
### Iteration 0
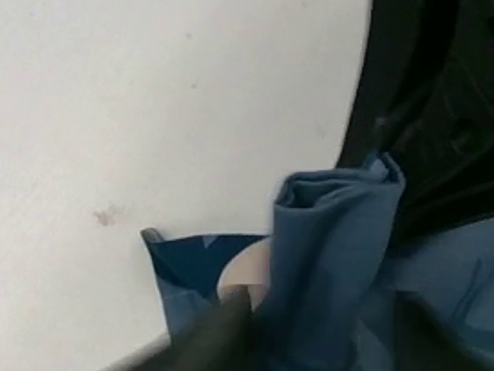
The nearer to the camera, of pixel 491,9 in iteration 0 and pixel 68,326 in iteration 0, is pixel 491,9 in iteration 0.
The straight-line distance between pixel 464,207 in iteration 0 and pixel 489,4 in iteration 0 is 7.8 cm.

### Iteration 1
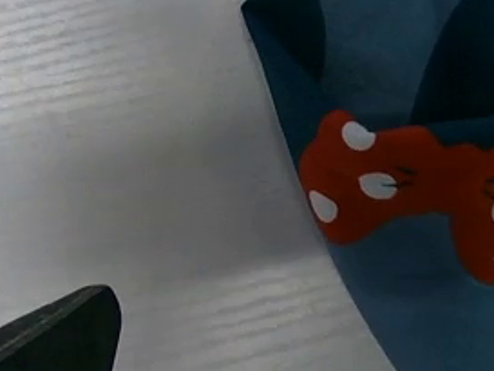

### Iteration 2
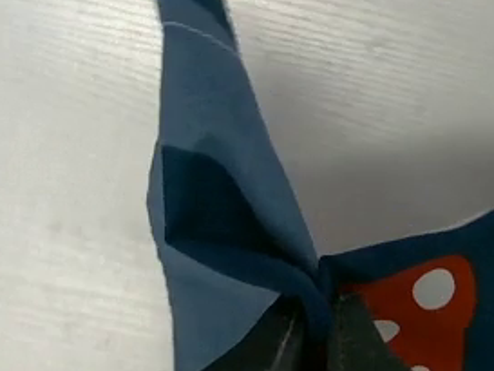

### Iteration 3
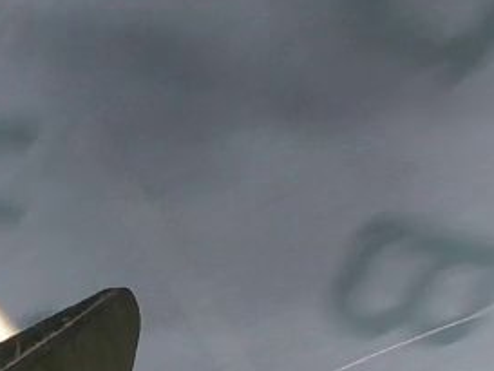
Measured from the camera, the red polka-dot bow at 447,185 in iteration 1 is 18.3 cm away.

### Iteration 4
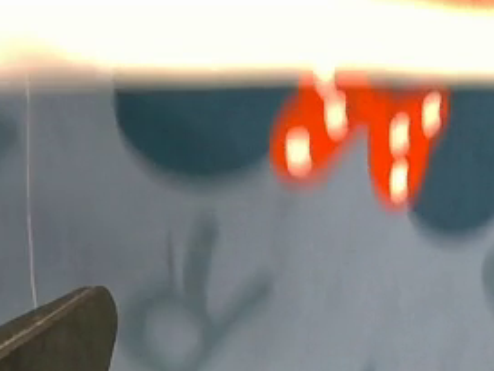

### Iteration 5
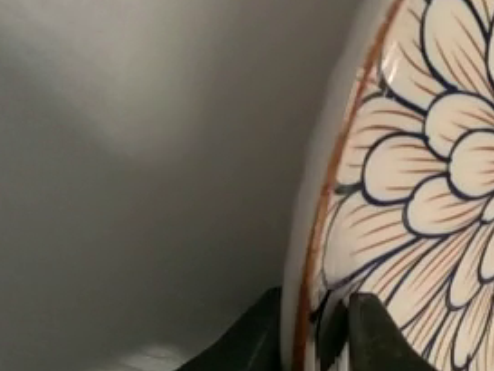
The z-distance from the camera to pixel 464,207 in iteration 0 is 19.1 cm.
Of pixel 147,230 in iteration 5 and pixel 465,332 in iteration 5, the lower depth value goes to pixel 147,230 in iteration 5.
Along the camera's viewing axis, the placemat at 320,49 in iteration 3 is 17.6 cm out.
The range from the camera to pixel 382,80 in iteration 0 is 17.4 cm.
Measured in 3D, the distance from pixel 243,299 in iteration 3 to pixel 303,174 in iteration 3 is 4.6 cm.
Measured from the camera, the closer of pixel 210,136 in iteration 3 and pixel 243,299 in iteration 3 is pixel 210,136 in iteration 3.
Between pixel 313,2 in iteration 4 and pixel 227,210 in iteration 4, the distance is 8.0 cm.
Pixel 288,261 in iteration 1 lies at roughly 20.0 cm from the camera.
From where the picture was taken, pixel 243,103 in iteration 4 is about 25.1 cm away.
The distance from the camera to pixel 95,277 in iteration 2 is 30.0 cm.
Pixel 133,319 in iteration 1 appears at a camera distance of 19.8 cm.
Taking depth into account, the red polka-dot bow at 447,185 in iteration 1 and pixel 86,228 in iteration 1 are 9.6 cm apart.
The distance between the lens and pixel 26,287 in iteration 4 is 23.7 cm.
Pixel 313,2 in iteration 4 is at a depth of 25.4 cm.
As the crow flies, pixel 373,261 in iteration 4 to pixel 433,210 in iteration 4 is 3.6 cm.
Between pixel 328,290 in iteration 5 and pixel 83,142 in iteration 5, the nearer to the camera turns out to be pixel 83,142 in iteration 5.
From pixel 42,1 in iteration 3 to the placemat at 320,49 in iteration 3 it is 6.4 cm.
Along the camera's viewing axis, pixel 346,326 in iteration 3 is 22.8 cm out.
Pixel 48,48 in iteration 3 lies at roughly 16.9 cm from the camera.
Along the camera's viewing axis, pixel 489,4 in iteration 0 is 12.5 cm out.
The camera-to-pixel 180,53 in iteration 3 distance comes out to 17.3 cm.
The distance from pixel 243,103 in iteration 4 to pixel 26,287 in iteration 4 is 9.3 cm.
